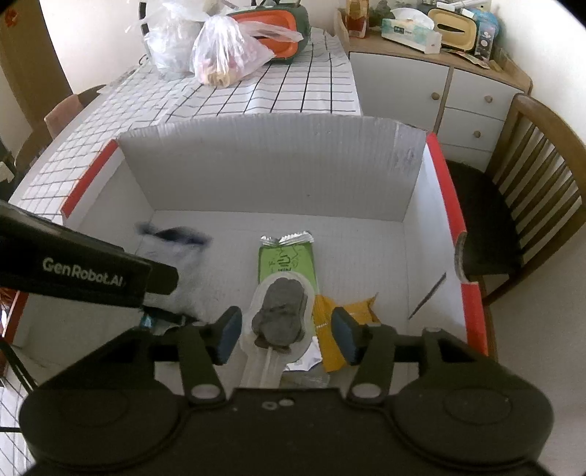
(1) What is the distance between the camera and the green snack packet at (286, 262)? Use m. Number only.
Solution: 0.215
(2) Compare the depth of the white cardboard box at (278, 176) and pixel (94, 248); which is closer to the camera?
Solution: pixel (94, 248)
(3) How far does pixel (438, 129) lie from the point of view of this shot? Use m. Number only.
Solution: 0.691
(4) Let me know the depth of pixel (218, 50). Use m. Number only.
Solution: 0.414
